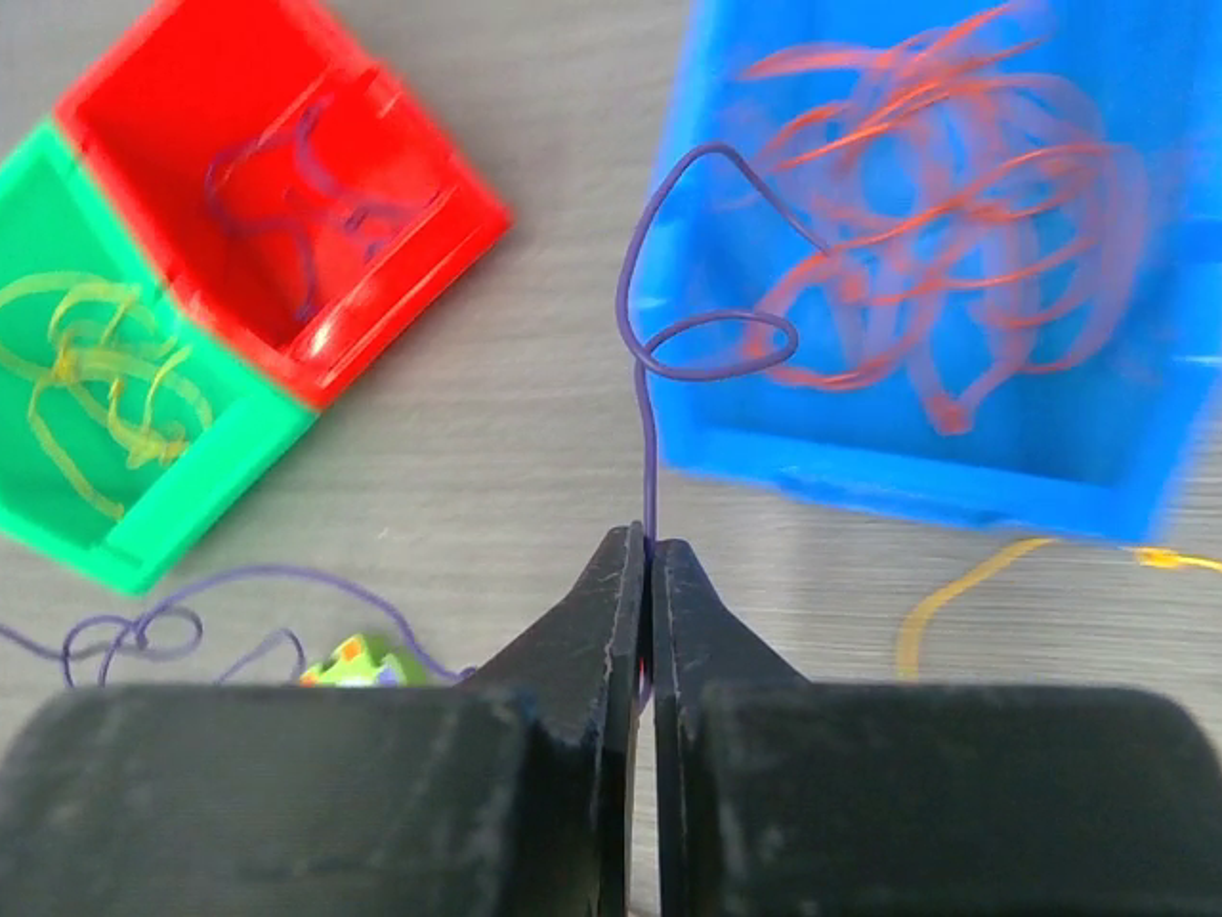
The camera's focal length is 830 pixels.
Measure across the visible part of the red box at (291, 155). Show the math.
Actual size ≈ 12.1 cm
Endpoints: (166, 278), (382, 67)
Size in the image = √((382 - 166)² + (278 - 67)²) = 302 px
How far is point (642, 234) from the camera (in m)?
0.241
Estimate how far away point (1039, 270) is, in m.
0.305
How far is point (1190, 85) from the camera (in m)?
0.214
